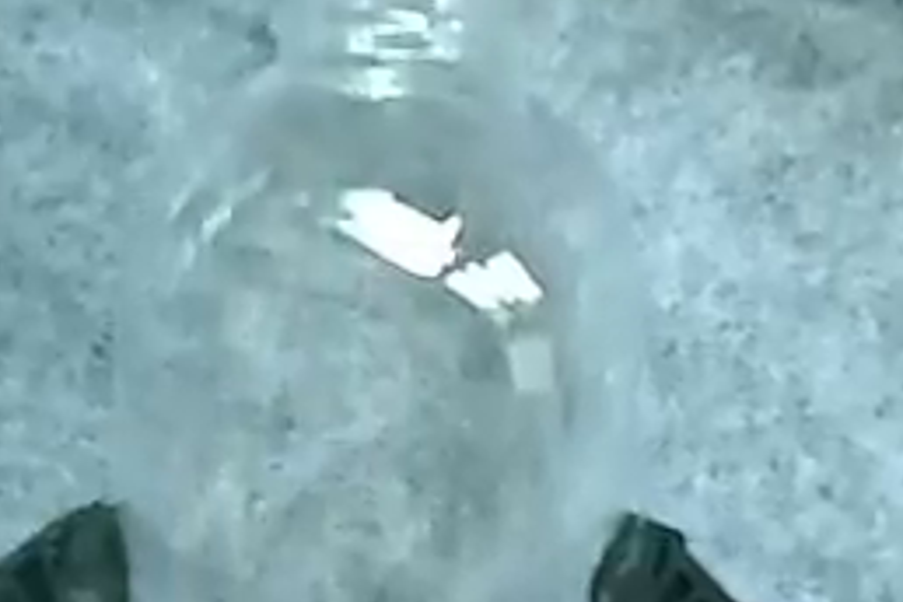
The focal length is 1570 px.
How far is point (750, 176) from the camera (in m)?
0.129
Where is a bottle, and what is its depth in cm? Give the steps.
Pixel: (376, 344)
Edges: (125, 482), (610, 518)
Span in pixels = sqrt((610 - 125)**2 + (518 - 482)**2) = 486 px
Physical span ~ 3.9 cm
Distance = focal length * physical span / span in pixels = 1570 * 3.9 / 486 = 12.6 cm
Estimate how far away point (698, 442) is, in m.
0.133
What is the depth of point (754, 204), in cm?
13.0
